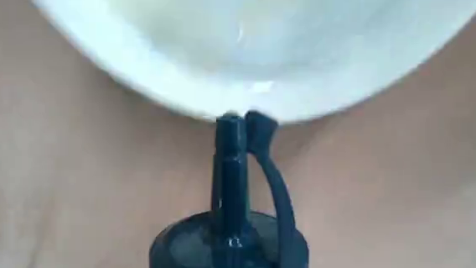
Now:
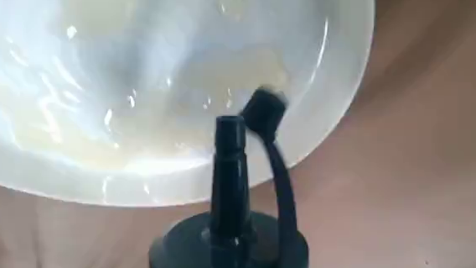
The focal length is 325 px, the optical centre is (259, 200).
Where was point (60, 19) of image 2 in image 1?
out of view
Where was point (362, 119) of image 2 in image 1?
[473, 35]
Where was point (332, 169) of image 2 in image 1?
[415, 115]
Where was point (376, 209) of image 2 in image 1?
[432, 188]
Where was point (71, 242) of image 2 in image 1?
[89, 223]
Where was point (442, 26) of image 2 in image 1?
out of view
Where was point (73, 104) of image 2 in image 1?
out of view
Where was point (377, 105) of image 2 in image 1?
out of view
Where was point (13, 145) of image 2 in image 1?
out of view
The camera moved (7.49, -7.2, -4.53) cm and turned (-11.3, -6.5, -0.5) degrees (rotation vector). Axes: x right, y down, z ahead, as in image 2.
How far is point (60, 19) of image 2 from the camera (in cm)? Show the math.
In image 1: out of view, so can't triangulate
Estimated depth ~ 10.8 cm
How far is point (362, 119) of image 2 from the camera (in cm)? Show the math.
In image 1: (473, 35)
Lens distortion: small
Corrected for the turn = (473, 35) rotated by (11.3, 6.5, 0.5) degrees = (570, -76)
Disparity in x = 570 - 362 = 208 px
Pixels from centre = 570 - 259 = 311 px
Depth = (focal length * move right - pixels from centre * move ahead) / disparity = (325 * 7.49 - 311 * (-4.53)) / 208 = (2434.25 - (-1408.83)) / 208 = 3843.08 / 208 = 18.5 cm
